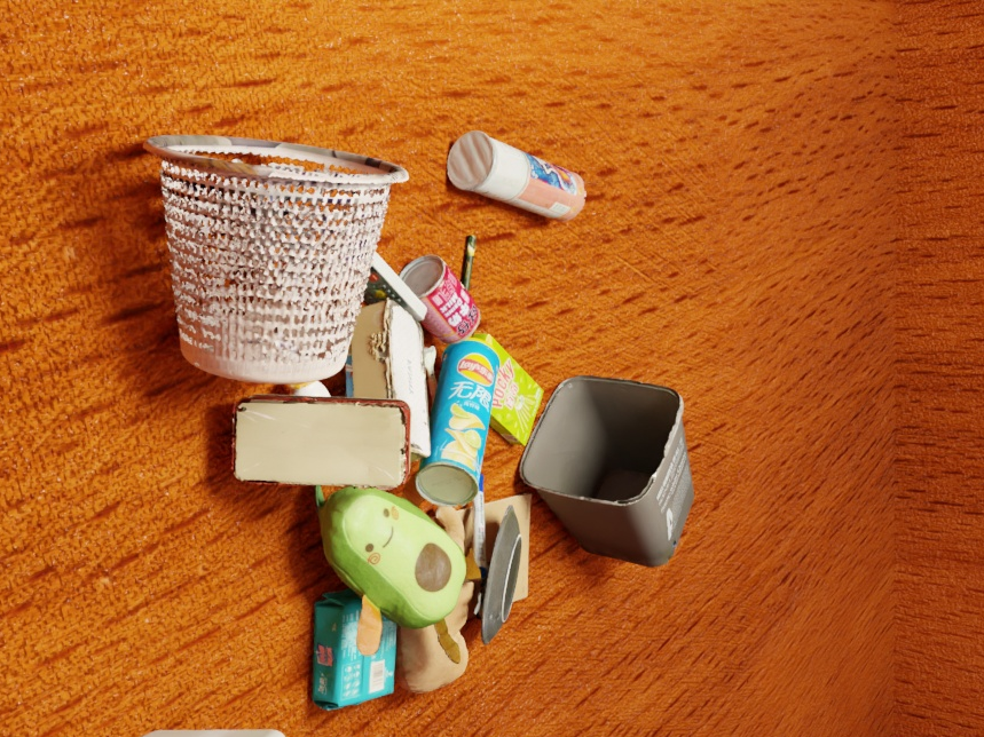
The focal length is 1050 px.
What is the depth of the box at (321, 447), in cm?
101.3
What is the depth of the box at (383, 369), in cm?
112.2
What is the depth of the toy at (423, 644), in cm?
125.7
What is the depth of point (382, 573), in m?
1.097
